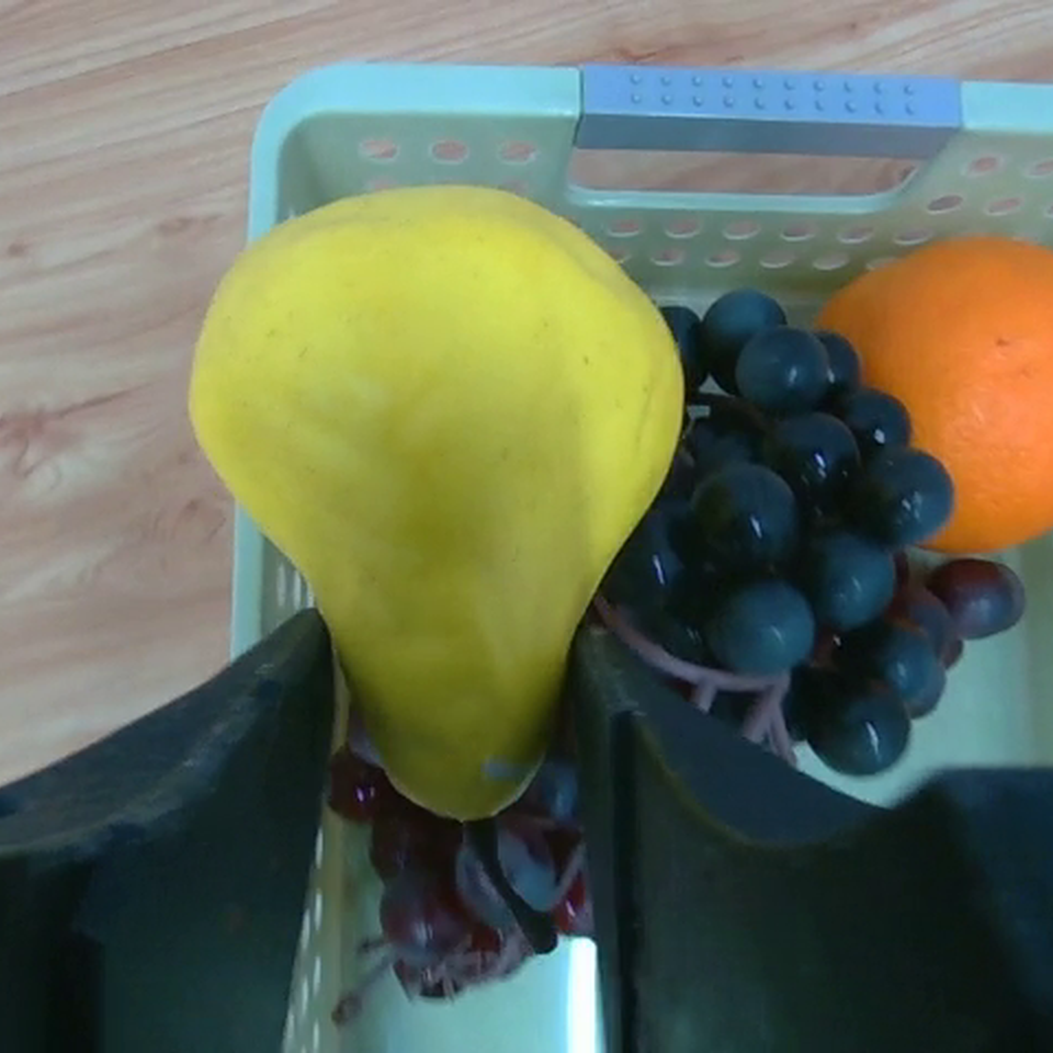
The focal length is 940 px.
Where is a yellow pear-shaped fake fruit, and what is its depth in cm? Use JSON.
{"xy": [446, 439], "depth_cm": 11.1}
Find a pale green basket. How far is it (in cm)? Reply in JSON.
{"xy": [764, 106], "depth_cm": 18.8}
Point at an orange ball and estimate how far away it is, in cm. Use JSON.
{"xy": [983, 391], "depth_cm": 19.5}
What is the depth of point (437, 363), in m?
0.109
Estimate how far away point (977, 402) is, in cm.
19.6
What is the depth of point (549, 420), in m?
0.114
